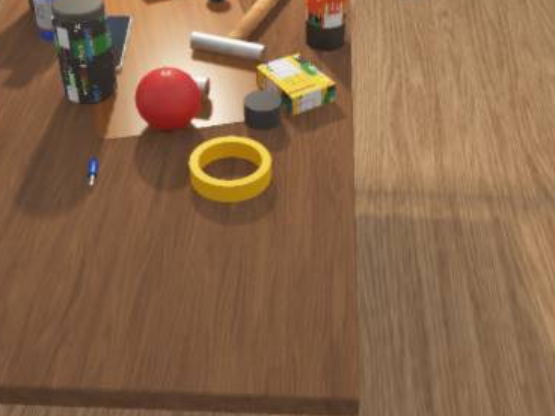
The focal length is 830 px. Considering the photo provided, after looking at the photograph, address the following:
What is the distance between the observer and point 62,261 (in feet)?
2.934

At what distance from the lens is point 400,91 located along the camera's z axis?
2.565m

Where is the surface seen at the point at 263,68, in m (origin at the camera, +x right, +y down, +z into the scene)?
(-0.020, -0.191, 1.133)

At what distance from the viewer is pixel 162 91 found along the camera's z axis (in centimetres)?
101.8

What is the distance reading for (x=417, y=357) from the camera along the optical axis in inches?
70.20

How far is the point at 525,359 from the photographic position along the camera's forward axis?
1.778 meters

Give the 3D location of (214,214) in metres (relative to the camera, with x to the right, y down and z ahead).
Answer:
(-0.071, 0.007, 0.950)

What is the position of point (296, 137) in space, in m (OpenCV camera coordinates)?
(0.024, -0.090, 1.061)

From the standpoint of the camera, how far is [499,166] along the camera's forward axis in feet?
7.479

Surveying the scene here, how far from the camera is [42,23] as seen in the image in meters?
1.225

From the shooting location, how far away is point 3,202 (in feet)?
3.168

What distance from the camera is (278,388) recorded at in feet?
2.530
